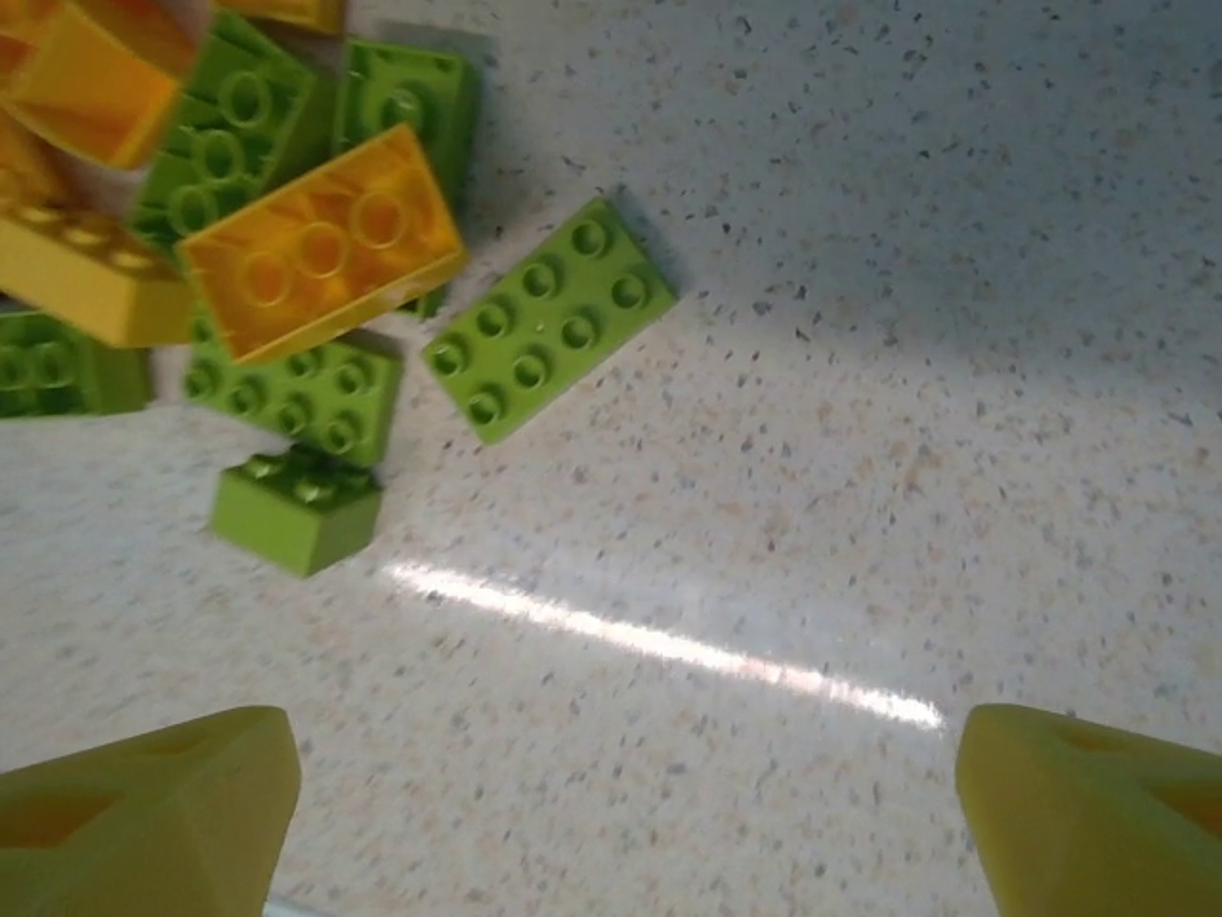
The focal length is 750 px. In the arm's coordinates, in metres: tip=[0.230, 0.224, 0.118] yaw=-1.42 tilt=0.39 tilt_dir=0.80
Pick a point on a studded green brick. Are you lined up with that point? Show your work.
Studded green brick: pixel (417, 86)
Spot straight below the gripper: (721, 534)
Error right in the picture ≈ -0.075 m
Error up in the picture ≈ 0.114 m
Picture right, in the arm's axes = (cos(yaw), sin(yaw)) = (cos(-1.42), sin(-1.42)) = (0.150, -0.989)
Picture up, in the arm's axes = (-sin(yaw), cos(yaw)) = (0.989, 0.150)
Move = error right × picture right + error up × picture up = -0.075 × (0.150, -0.989) + 0.114 × (0.989, 0.150) = (0.101, 0.091) m
Goal = tip + move = (0.230, 0.224) + (0.101, 0.091) = (0.331, 0.315) m
Length of the move = √(0.101² + 0.091²) = 0.136 m
Lined up (within 0.02 m)? 0.136 ≥ 0.02, so no
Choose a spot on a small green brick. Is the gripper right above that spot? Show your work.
Small green brick: pixel (329, 396)
Spot straight below the gripper: (721, 534)
Error right in the picture ≈ -0.109 m
Error up in the picture ≈ 0.037 m
Picture right, in the arm's axes = (cos(yaw), sin(yaw)) = (cos(-1.42), sin(-1.42)) = (0.150, -0.989)
Picture up, in the arm's axes = (-sin(yaw), cos(yaw)) = (0.989, 0.150)
Move = error right × picture right + error up × picture up = -0.109 × (0.150, -0.989) + 0.037 × (0.989, 0.150) = (0.020, 0.113) m
Goal = tip + move = (0.230, 0.224) + (0.020, 0.113) = (0.250, 0.337) m
Length of the move = √(0.020² + 0.113²) = 0.115 m
Lined up (within 0.02 m)? 0.115 ≥ 0.02, so no
